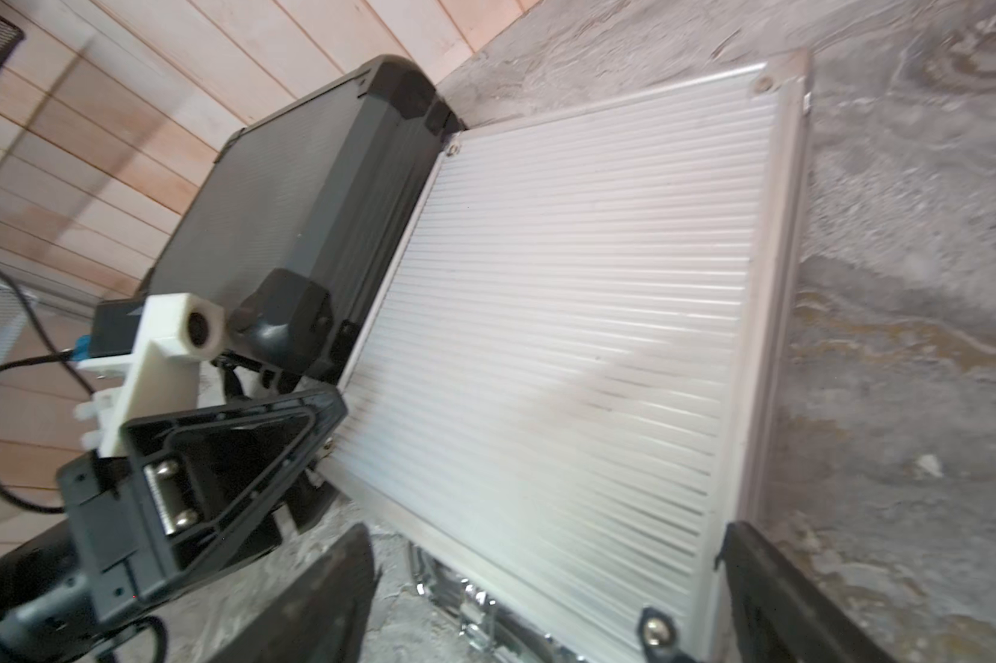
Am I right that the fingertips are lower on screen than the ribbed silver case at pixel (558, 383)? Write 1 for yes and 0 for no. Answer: 1
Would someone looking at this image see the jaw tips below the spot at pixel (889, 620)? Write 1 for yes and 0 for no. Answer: 0
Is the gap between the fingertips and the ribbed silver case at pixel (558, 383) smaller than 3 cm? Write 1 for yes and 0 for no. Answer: 0
